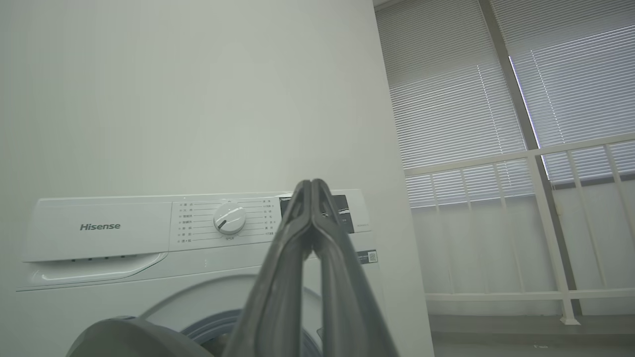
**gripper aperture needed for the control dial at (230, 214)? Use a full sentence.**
The real width of the control dial at (230, 214) is roughly 57 millimeters.

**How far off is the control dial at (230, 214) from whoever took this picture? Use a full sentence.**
The control dial at (230, 214) lies at roughly 455 millimeters from the camera.

